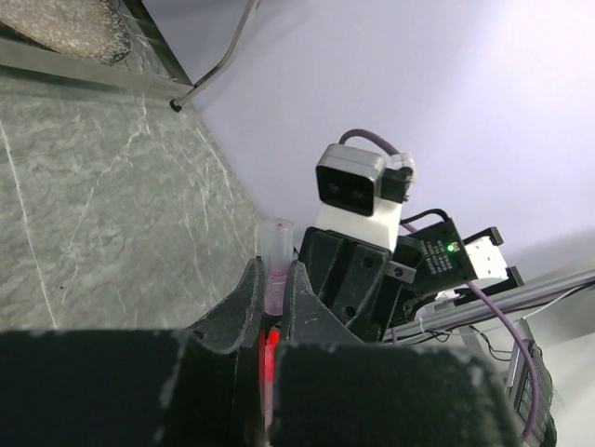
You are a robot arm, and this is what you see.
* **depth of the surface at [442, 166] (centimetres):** 70
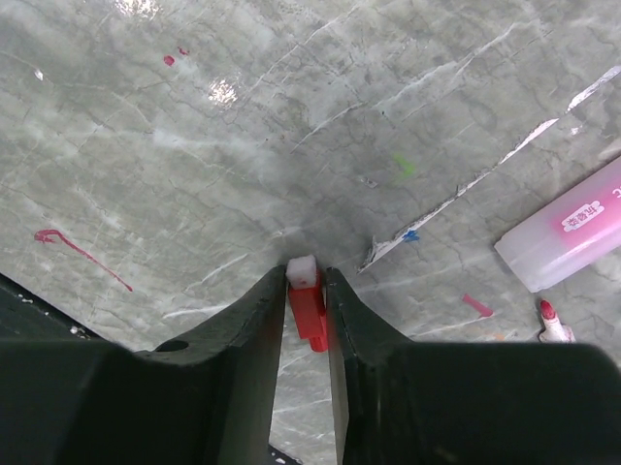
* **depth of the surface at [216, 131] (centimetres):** 13
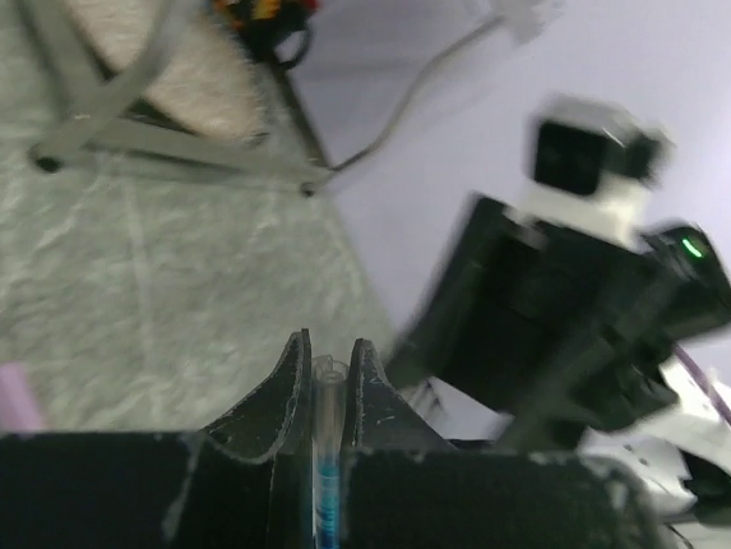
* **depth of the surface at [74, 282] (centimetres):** 38
